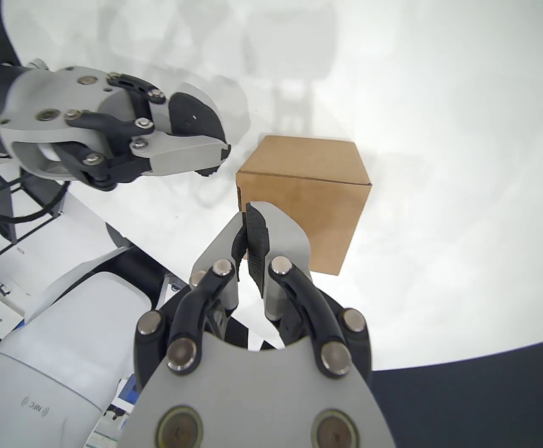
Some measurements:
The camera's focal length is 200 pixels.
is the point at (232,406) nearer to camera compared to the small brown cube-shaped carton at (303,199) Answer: yes
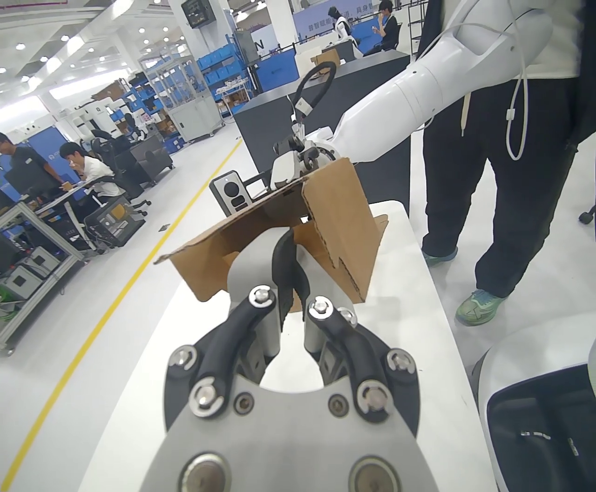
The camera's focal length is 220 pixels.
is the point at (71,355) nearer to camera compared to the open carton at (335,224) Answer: no
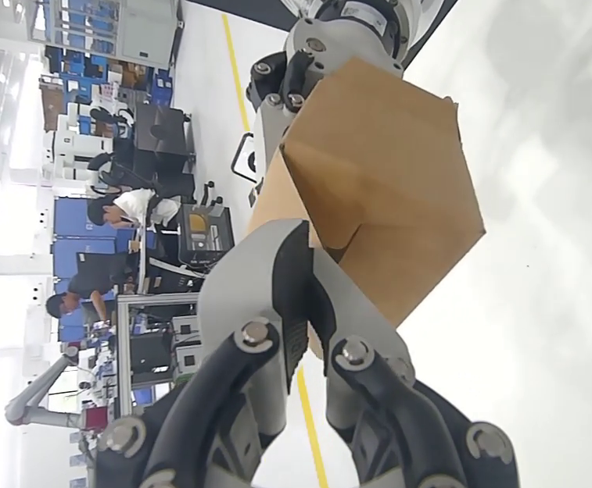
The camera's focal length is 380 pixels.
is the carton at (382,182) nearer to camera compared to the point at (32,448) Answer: yes
